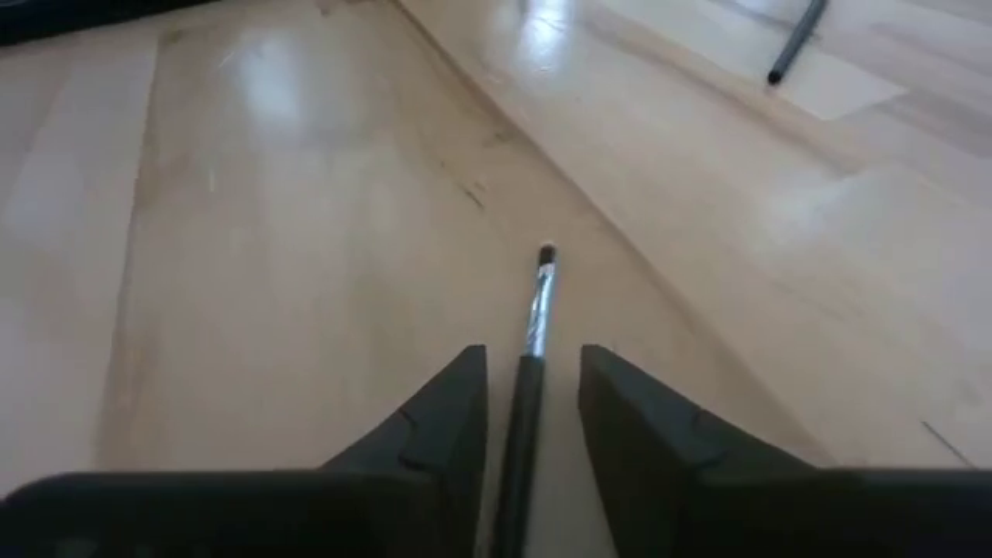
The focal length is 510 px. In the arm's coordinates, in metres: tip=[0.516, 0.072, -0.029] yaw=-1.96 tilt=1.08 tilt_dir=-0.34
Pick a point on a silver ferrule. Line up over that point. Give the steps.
Silver ferrule: pixel (546, 272)
Where the gripper would land: (540, 383)
Offset right in the image ≈ 0.003 m
Offset up in the image ≈ 0.035 m
Image right, in the arm's axes = (cos(yaw), sin(yaw)) = (cos(-1.96), sin(-1.96)) = (-0.379, -0.925)
Image up, in the arm's axes = (-sin(yaw), cos(yaw)) = (0.925, -0.379)
Move = offset right × image right + offset up × image up = 0.003 × (-0.379, -0.925) + 0.035 × (0.925, -0.379) = (0.031, -0.016) m
Goal = tip + move = (0.516, 0.072) + (0.031, -0.016) = (0.547, 0.056) m
Distance to move = √(0.031² + (-0.016)²) = 0.035 m
Lined up already (within 0.02 m)? 0.035 ≥ 0.02, so no
